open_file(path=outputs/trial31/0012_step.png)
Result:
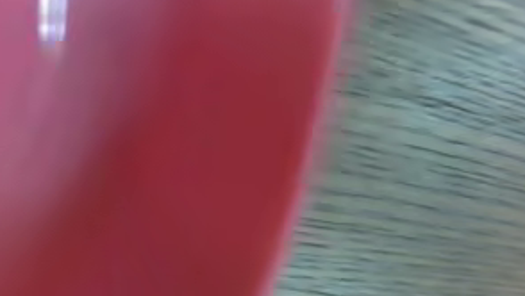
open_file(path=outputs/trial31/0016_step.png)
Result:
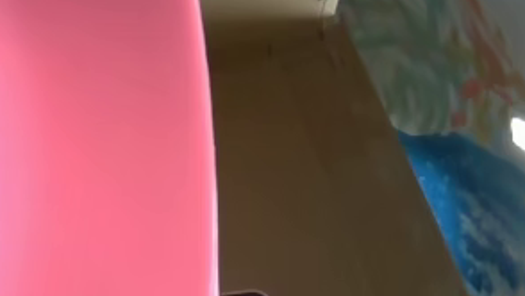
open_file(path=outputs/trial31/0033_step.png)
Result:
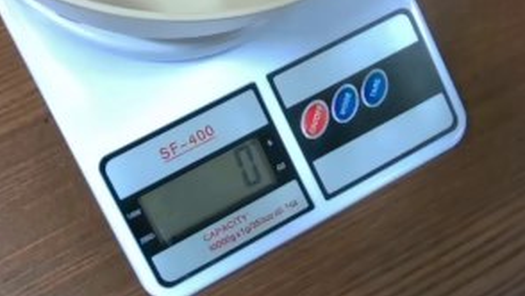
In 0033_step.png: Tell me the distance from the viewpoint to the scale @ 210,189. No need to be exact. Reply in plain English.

Around 0.22 metres.

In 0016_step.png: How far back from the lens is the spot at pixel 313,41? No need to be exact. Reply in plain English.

Maybe 0.96 metres.

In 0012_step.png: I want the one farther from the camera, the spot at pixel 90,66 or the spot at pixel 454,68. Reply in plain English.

That's the spot at pixel 454,68.

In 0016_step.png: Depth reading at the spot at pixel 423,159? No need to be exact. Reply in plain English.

Its depth is about 2.28 metres.

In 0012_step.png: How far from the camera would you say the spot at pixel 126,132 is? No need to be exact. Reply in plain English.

It's about 0.07 metres away.

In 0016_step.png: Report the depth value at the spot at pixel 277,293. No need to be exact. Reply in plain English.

I'd estimate 0.88 metres.

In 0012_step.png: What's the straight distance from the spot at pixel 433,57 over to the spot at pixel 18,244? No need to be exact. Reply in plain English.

The distance is about 0.07 metres.

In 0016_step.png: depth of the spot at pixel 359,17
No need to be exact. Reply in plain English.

2.34 metres.

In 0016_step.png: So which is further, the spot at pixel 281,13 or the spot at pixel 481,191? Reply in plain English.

The spot at pixel 481,191 is further away.

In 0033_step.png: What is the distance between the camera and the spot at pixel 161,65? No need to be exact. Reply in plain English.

Somewhere near 0.22 metres.

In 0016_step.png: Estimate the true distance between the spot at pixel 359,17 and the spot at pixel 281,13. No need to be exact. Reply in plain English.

The distance is about 1.53 metres.

